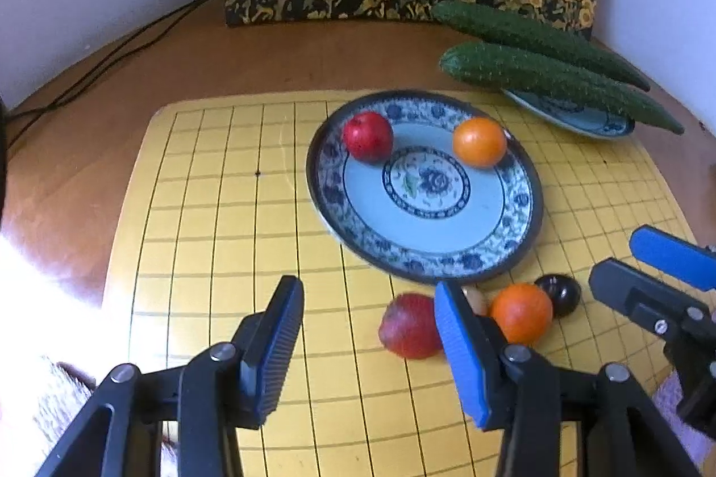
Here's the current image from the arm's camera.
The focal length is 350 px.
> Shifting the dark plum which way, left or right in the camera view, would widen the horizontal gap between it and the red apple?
right
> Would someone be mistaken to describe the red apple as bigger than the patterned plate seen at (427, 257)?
yes
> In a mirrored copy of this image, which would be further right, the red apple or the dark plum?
the red apple
